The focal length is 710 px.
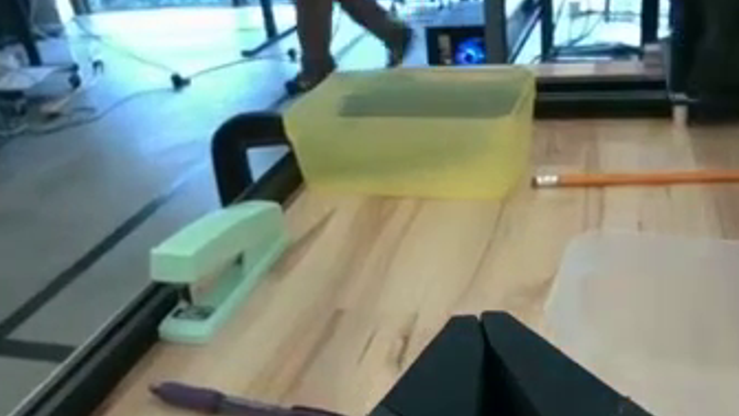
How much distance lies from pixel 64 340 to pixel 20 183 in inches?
53.05

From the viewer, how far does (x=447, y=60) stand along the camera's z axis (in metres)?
2.689

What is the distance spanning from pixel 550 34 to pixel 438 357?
3.049m

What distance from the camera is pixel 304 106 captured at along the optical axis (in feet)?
1.922

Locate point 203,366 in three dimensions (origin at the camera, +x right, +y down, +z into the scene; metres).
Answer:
(-0.089, 0.086, 0.389)

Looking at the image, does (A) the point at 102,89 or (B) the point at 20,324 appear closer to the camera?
(B) the point at 20,324

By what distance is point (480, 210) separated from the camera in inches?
20.43

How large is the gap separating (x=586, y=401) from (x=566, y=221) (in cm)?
42.8

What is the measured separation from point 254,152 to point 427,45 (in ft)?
7.106

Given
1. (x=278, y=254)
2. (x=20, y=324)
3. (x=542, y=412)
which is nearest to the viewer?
(x=542, y=412)

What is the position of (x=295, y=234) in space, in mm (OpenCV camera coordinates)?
(-52, 19, 517)

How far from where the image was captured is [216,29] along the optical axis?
4.832 meters

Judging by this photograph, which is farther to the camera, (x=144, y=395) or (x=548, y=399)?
(x=144, y=395)

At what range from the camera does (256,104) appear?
3608 mm

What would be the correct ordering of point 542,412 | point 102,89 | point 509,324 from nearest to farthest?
point 542,412 < point 509,324 < point 102,89

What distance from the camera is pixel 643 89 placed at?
66.6 cm

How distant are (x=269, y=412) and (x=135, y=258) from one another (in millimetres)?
2103

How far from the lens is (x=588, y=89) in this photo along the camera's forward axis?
68.8cm

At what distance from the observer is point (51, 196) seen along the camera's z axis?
2880 millimetres

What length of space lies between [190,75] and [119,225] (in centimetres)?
183.1

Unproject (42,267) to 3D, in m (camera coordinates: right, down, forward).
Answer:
(-1.048, 0.192, 2.347)

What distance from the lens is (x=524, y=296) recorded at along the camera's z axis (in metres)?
0.412

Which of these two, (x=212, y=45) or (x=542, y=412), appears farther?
(x=212, y=45)
